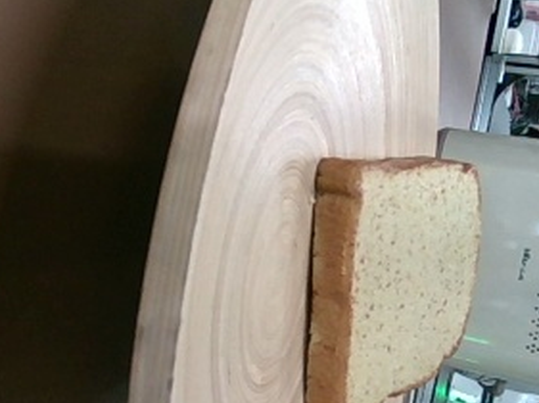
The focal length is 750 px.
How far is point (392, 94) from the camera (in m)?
0.316
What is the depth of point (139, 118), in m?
0.222
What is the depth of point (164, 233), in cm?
13.1
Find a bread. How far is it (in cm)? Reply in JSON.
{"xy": [396, 223], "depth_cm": 28.3}
